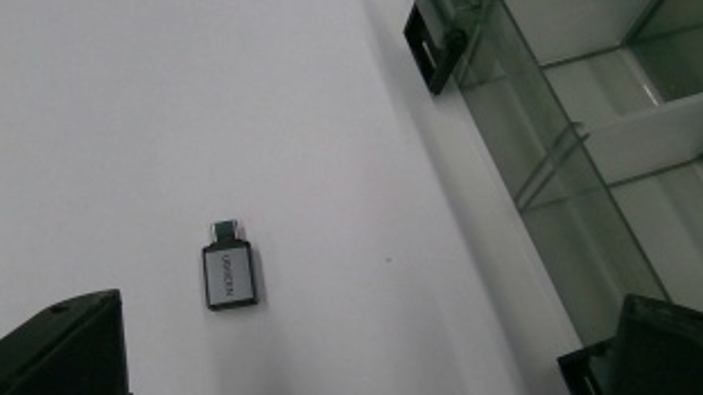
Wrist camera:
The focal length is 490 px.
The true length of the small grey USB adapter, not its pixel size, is 2.7 cm.
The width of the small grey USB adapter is 1.4 cm.
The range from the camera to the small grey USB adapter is 14.1 cm.
